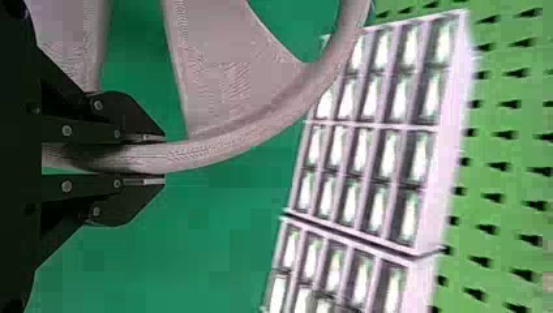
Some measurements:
If you measured straight from the surface at <196, 223> to the surface at <245, 192> with a ruler, what would you get? 8.8 centimeters
Compare the depth of the surface at <377, 279> and the surface at <367, 94>. Which is farther? the surface at <367, 94>
Looking at this photo, what's the depth of the surface at <196, 223>? 38.1 centimeters
depth of the surface at <240, 183> 42.3 centimeters
How far from the camera would you say the surface at <412, 288> is? 36.6 centimeters
